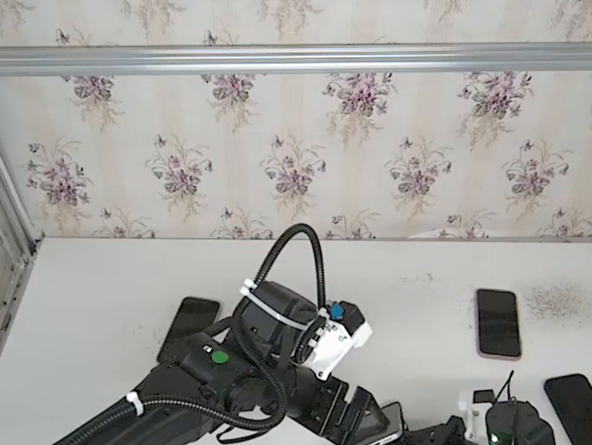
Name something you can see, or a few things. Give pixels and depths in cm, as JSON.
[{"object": "dark phone at right", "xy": [494, 309], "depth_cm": 113.7}]
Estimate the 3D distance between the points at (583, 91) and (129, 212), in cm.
85.6
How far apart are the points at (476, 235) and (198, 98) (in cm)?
61.0
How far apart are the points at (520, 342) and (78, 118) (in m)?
0.865
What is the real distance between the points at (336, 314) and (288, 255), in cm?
10.8
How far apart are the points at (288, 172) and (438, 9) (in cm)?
38.2
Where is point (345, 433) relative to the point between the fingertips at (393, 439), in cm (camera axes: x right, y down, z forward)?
-7.5, -4.4, -17.2
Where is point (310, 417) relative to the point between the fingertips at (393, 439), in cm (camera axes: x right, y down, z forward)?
-11.3, -5.7, -15.4
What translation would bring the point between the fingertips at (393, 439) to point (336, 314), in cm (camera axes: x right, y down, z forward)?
-8.3, -17.0, -13.3
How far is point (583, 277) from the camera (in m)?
1.198
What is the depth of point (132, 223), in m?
1.249
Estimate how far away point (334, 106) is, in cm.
110.3
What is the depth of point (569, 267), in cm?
125.0
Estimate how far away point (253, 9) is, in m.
0.980
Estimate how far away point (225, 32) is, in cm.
100.6
